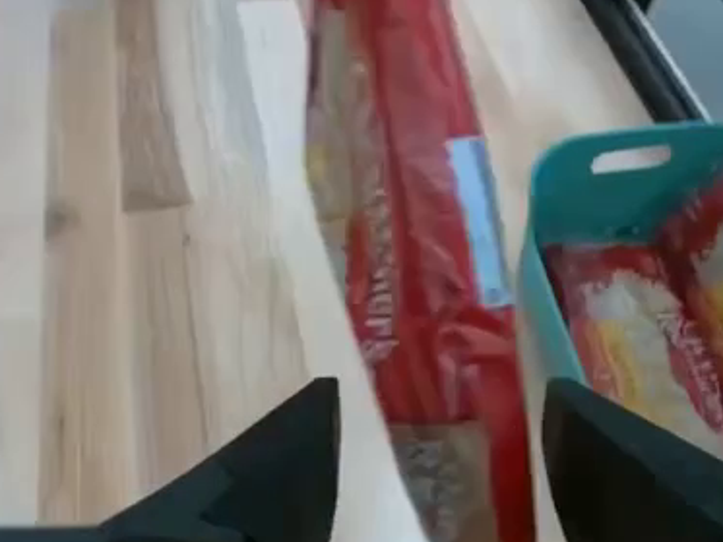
> From this vantage point, how far off is point (24,285) (inches)? Just the number.
13.5
> I'd like the distance from the camera to point (417,539). Use inches. Just the number.
11.2
> In this picture, how far from the camera is point (223,101) (inches)? Just the number.
16.6
